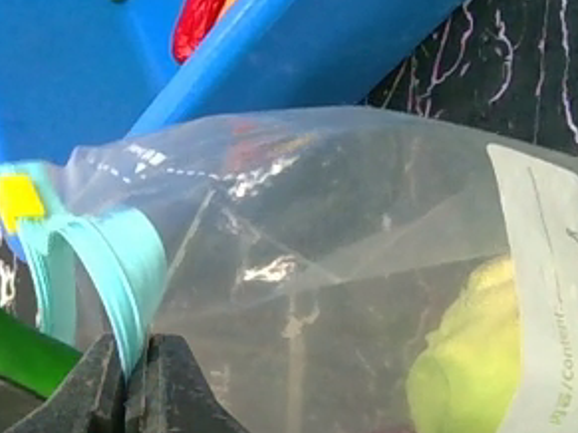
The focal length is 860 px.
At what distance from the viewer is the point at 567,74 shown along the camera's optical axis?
36.5 cm

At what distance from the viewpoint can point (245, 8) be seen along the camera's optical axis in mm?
309

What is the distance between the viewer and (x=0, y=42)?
1.552 feet

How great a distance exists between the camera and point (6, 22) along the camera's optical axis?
48.6cm

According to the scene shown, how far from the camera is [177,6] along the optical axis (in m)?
0.529

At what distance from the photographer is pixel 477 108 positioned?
0.388 meters

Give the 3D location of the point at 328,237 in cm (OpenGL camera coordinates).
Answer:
(0.8, -0.5, -20.2)

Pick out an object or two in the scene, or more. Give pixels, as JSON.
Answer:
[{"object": "zipper", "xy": [104, 277]}, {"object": "yellow slider", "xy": [18, 195]}]

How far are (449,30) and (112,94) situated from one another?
0.202 meters

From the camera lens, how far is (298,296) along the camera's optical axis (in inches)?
7.56

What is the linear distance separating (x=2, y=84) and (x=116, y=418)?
369mm

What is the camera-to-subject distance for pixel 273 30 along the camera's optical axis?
12.81 inches

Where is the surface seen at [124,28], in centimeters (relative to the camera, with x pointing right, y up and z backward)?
(-10.7, 12.1, -55.1)
